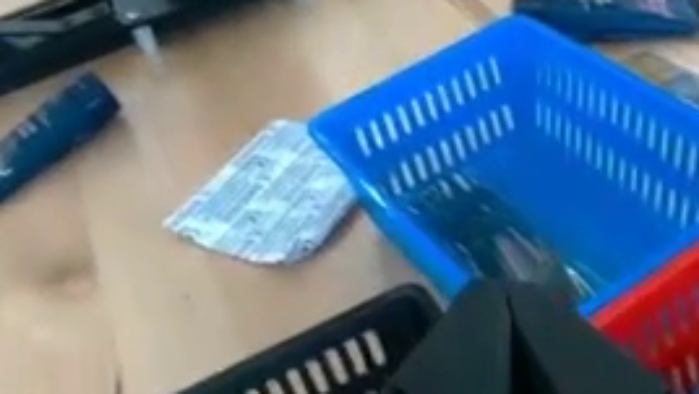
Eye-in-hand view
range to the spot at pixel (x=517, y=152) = 38.3 centimetres
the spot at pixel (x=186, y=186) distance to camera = 43.6 centimetres
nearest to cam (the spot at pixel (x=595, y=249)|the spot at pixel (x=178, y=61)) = the spot at pixel (x=595, y=249)
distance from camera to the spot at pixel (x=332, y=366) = 27.7 centimetres
